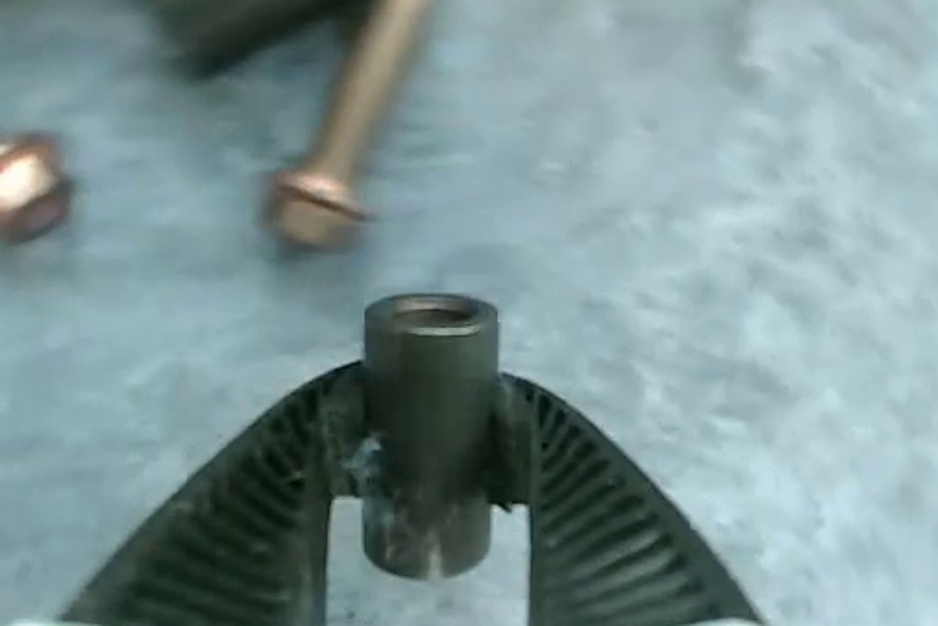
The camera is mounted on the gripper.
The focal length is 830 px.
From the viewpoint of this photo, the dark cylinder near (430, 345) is 11 cm away.
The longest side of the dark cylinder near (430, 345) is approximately 4 cm.
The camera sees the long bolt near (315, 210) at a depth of 13 cm.
